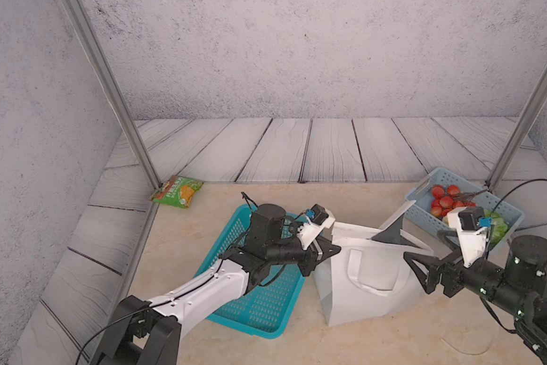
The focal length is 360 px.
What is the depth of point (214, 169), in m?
1.240
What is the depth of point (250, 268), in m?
0.629
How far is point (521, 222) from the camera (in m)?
1.021
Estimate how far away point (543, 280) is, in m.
0.465
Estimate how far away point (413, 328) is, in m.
0.903
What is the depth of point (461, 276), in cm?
57.9
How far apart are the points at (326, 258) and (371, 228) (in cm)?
12.0
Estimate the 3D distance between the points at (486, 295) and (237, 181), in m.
0.922
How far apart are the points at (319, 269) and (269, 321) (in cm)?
18.7
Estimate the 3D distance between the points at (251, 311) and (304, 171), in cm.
51.8
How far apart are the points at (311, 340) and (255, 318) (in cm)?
15.4
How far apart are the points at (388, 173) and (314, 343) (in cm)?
64.3
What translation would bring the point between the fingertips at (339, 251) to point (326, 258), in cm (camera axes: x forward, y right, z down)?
-1.7, -3.1, 1.4
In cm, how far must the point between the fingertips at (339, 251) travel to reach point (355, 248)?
3.9
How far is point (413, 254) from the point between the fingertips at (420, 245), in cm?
5.7
